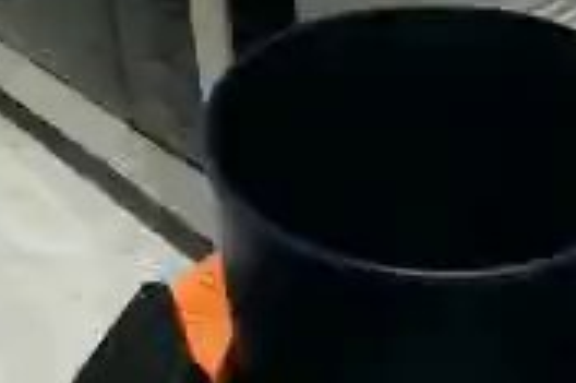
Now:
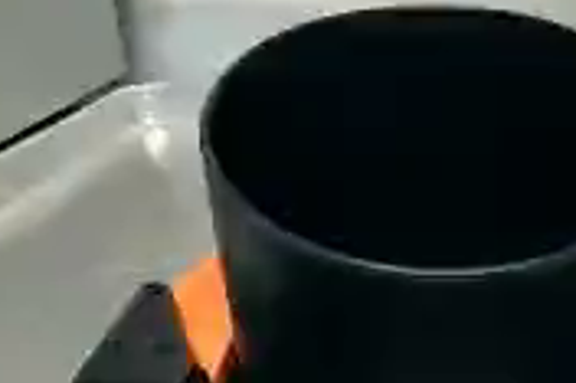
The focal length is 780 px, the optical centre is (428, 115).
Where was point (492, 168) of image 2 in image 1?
moved
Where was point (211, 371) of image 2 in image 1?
on the gripper
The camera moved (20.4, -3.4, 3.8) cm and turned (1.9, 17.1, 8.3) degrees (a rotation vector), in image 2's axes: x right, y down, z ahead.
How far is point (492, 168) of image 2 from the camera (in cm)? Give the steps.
Match in image 1: it moved, so can't triangulate
Depth by eye ≈ 16.0 cm
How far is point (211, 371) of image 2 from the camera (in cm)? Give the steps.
Match in image 1: it moves with the camera, so can't triangulate
Depth by eye ≈ 13.6 cm
